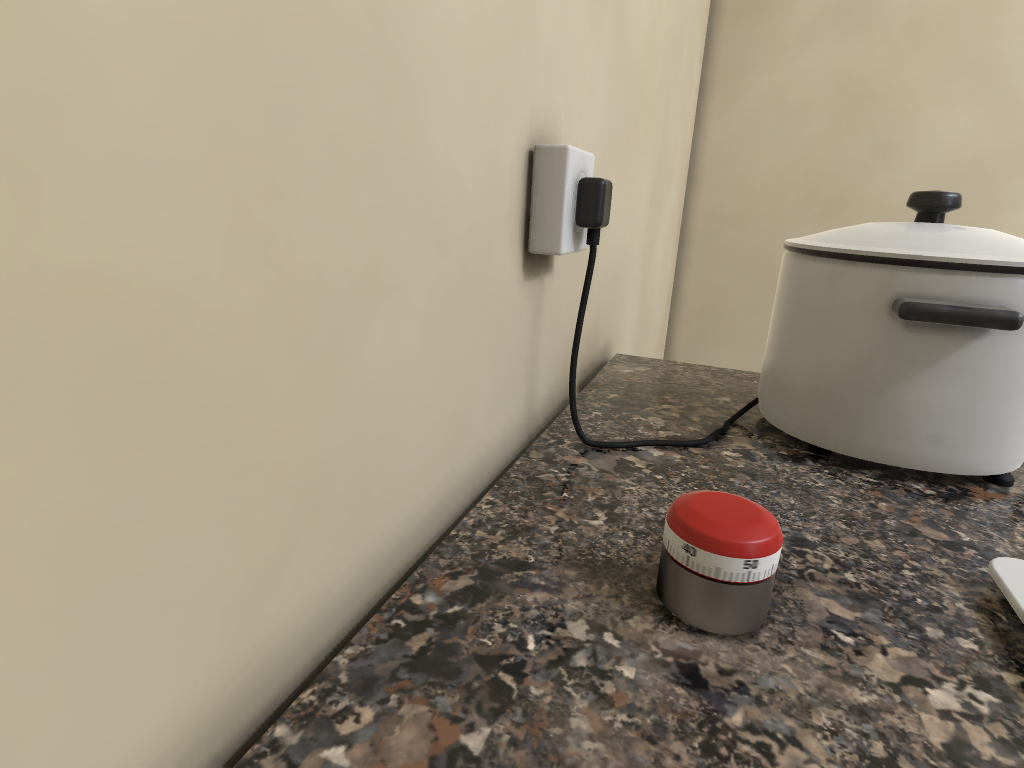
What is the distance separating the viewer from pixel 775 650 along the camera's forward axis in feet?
1.01

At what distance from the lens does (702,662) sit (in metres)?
0.30

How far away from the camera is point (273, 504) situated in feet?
0.81

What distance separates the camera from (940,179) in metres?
1.40

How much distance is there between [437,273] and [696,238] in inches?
56.73

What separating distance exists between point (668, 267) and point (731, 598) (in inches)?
51.44

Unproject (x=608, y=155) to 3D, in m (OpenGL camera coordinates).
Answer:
(0.117, 0.278, -0.711)

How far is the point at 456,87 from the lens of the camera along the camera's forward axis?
33.8 centimetres

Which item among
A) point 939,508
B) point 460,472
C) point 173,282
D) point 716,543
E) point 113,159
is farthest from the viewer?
point 939,508

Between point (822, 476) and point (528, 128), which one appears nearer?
point (528, 128)

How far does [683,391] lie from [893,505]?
0.967ft

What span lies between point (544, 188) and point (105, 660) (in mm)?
399

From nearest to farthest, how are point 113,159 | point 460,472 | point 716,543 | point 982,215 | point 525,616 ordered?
point 113,159
point 716,543
point 525,616
point 460,472
point 982,215

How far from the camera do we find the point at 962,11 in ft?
4.30

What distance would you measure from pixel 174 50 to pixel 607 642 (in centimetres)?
31.0

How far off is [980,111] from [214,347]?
5.748 ft

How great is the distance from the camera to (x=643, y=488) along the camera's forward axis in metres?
0.48

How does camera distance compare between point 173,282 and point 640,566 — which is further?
point 640,566

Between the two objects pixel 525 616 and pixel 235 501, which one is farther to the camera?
pixel 525 616

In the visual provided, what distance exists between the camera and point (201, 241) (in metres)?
0.20

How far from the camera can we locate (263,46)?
206 millimetres

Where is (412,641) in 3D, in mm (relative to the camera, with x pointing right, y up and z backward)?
(-51, -133, -301)

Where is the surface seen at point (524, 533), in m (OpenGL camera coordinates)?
(0.009, -0.103, -0.404)
